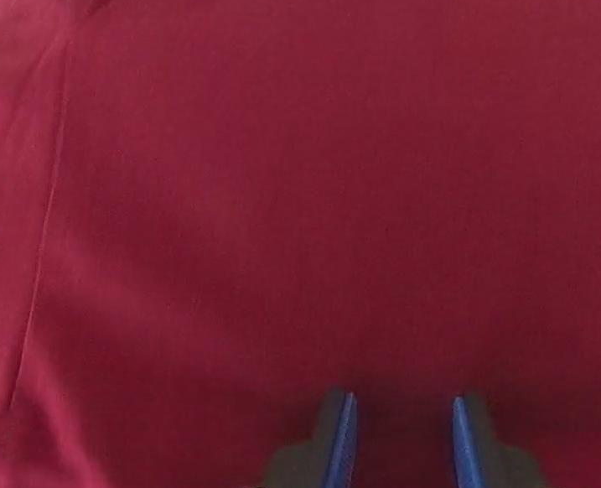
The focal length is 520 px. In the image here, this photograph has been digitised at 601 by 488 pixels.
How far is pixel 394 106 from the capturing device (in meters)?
0.132

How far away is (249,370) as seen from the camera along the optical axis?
11.3 centimetres

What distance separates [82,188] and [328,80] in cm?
7.7

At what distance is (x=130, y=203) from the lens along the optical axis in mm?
135

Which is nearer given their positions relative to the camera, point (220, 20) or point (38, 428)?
point (38, 428)

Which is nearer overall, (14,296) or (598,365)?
(598,365)

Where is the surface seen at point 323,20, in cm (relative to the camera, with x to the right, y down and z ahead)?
(0.5, -6.9, 14.8)

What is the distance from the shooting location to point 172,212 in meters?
0.131

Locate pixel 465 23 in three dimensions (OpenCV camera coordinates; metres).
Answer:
(0.047, -0.067, 0.139)

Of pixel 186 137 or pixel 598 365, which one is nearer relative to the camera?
pixel 598 365

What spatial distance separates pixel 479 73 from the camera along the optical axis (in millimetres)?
131

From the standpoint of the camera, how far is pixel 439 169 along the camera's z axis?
0.122 meters

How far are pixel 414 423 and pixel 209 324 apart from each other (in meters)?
0.051

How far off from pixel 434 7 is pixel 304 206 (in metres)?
0.077

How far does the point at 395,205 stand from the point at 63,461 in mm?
105

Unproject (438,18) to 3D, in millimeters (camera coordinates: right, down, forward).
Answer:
(39, -69, 141)

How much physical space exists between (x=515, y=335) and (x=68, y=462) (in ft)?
0.367

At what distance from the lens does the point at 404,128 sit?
0.128m

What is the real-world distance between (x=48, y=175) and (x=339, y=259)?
9.6cm

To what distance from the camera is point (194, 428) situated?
0.110m

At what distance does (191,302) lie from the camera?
0.121 m
